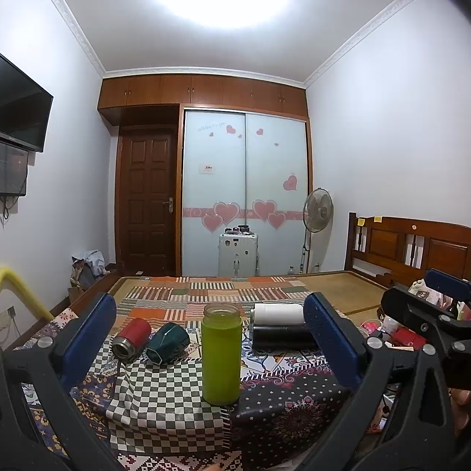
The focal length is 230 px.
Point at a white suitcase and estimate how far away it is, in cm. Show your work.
Pixel: (238, 254)
Edge pixels: (219, 255), (257, 255)
Size in pixels = 257 - 219 = 38 px
True size: about 35.4 cm
Distance from the camera = focal length * true size / size in pixels = 230 * 35.4 / 38 = 214.3 cm
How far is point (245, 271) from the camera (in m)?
2.063
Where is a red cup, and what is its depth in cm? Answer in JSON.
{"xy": [132, 337], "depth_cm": 42.1}
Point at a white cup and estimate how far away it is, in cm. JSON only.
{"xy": [278, 313], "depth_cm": 50.5}
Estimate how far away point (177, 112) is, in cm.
243.4
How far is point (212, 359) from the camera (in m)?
0.285
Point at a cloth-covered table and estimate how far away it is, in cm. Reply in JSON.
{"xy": [284, 401], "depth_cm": 28.1}
